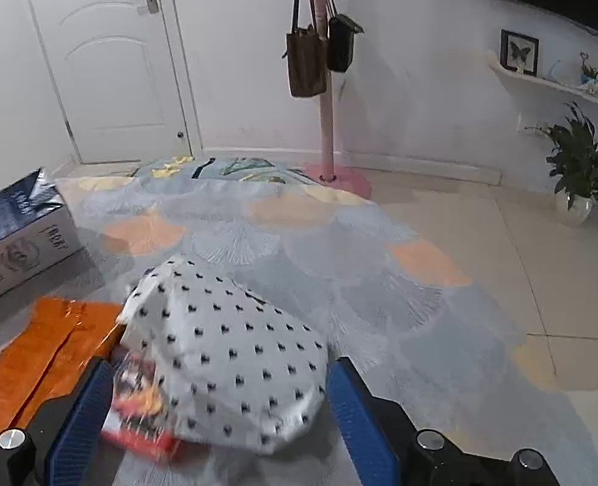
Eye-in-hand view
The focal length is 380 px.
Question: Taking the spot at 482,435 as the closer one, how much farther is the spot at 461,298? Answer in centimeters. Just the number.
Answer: 6.1

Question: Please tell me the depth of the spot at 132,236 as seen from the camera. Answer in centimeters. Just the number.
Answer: 23.7

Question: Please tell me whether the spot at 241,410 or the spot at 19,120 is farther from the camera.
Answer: spot at 19,120

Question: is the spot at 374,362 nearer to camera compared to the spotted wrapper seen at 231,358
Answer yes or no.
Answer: no

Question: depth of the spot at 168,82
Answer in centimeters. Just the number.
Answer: 168.2

